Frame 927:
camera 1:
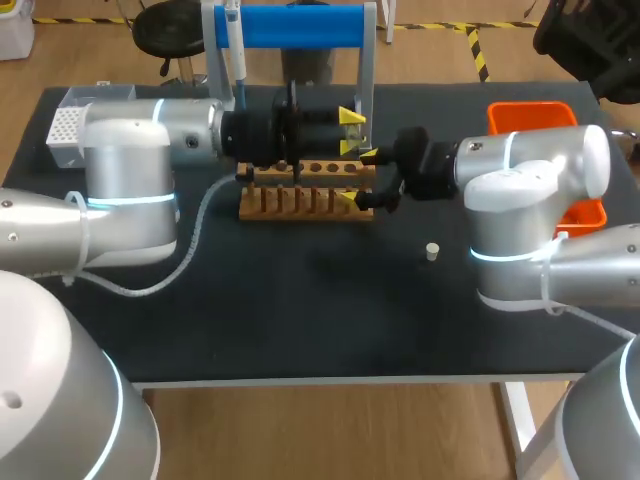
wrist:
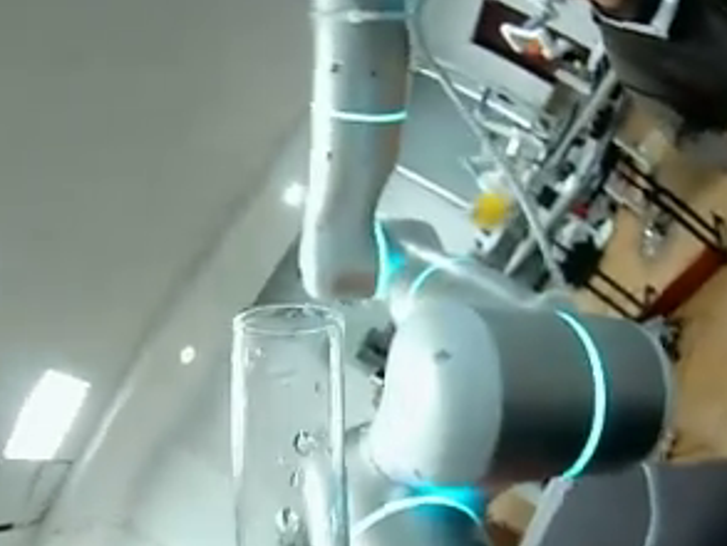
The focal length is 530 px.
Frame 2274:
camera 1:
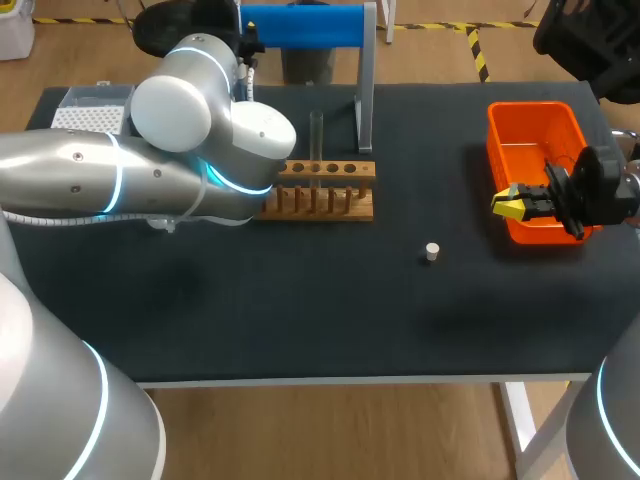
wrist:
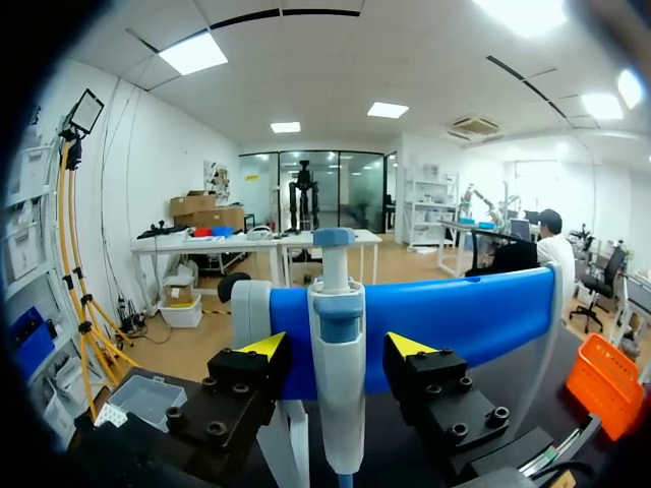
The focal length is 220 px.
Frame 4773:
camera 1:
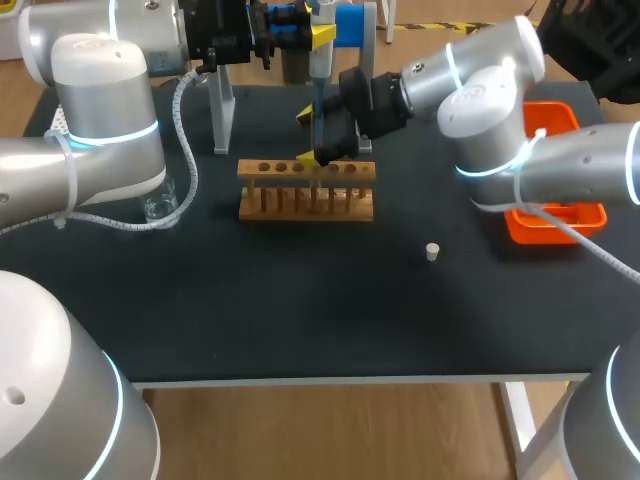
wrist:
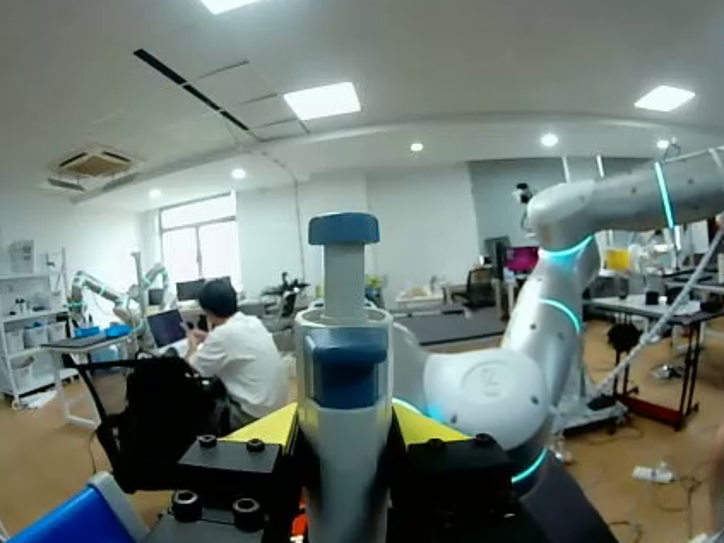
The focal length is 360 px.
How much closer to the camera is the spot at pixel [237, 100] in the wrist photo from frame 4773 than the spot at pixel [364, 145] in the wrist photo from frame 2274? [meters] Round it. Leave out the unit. 2.5
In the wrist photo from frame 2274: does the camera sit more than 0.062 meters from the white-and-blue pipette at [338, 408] Yes
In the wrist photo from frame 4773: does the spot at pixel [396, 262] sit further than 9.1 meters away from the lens No
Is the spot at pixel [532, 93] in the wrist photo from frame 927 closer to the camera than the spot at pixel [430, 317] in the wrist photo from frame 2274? No
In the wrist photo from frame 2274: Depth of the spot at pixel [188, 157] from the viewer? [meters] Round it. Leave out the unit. 2.6
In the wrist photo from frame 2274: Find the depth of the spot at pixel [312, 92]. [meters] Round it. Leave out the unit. 2.4
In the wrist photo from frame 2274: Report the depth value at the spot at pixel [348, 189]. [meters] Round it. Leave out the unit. 5.6
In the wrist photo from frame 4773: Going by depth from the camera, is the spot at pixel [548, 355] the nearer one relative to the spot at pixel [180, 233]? Yes
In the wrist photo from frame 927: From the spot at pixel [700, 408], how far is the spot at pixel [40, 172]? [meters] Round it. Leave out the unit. 2.7
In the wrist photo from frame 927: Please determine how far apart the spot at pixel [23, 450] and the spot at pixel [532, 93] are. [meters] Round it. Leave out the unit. 6.4
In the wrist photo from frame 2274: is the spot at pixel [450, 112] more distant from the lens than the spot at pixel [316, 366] Yes
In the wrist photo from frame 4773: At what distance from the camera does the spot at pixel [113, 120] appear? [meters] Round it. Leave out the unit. 2.4
